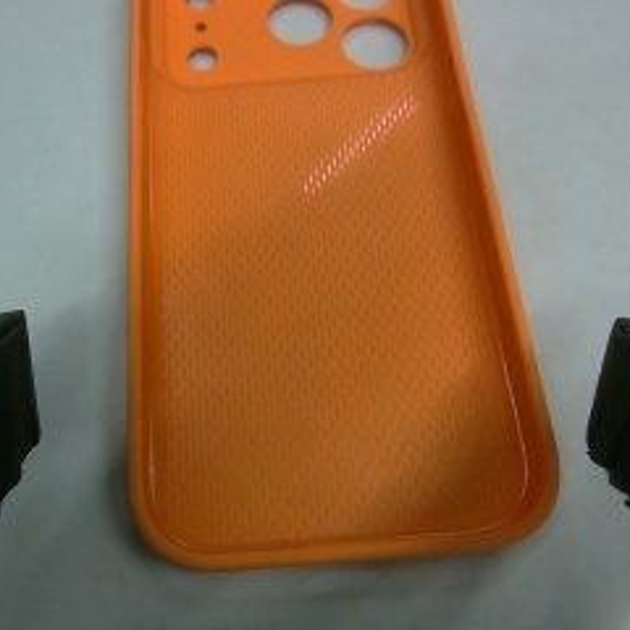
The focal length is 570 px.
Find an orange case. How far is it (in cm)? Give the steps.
Location: (342, 439)
Opposite edges: (132, 284), (513, 284)
Apparent span = 513 - 132 = 381 px
Physical span ≈ 7.8 cm
Distance = focal length × physical span / apparent span = 570 × 7.8 / 381 = 11.7 cm
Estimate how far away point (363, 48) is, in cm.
14.5
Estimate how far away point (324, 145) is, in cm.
13.4
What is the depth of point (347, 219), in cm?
12.7
